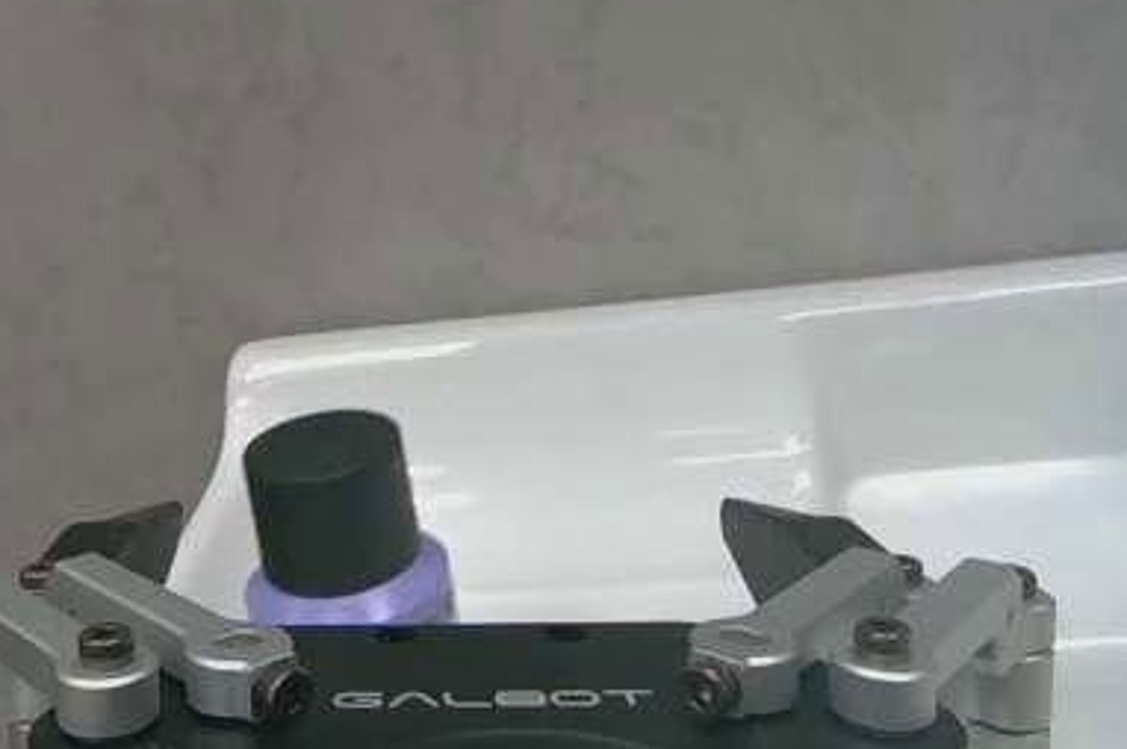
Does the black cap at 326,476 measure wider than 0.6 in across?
yes
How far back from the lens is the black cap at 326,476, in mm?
It's roughly 219 mm from the lens.
